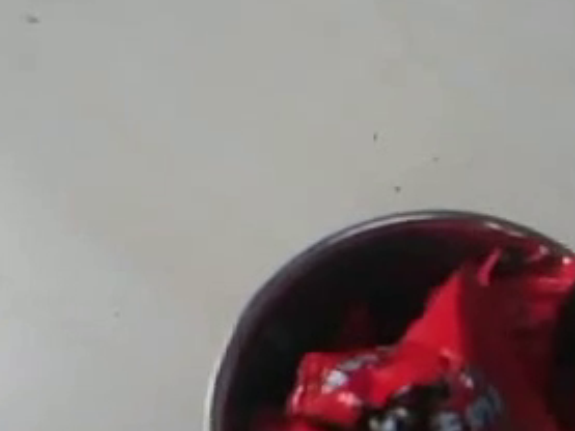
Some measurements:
The point at [229, 32] sits 272 millimeters from the camera.
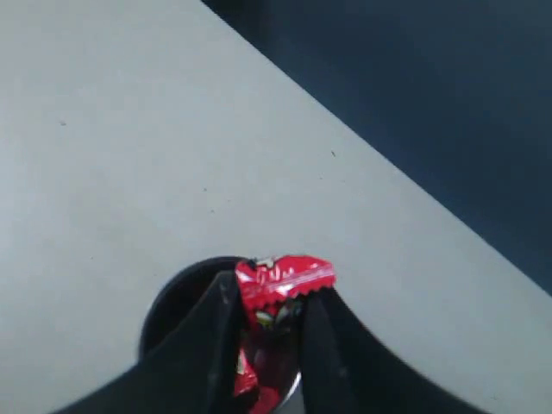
The point at [241, 303] sits 96 millimeters from the camera.
